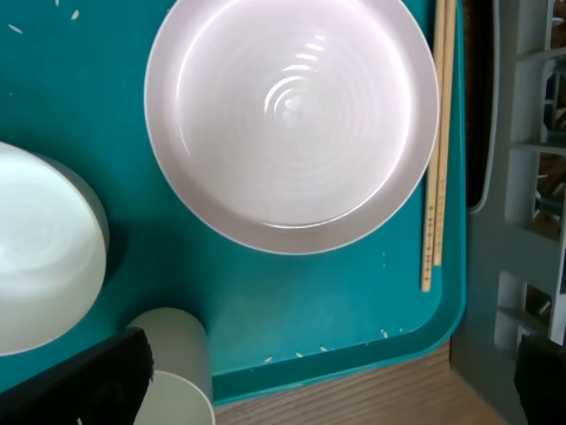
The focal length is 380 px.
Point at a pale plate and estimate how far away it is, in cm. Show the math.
Location: (293, 87)
Edges: (147, 126), (436, 126)
Apparent size = 436 - 147 = 289 px
Actual size ≈ 18.4 cm
Distance = focal length · actual size / apparent size = 380 · 18.4 / 289 = 24.2 cm
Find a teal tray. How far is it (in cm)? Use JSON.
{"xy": [52, 78], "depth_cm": 22.3}
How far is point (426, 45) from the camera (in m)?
0.246
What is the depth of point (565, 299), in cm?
22.4
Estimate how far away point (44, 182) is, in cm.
23.3
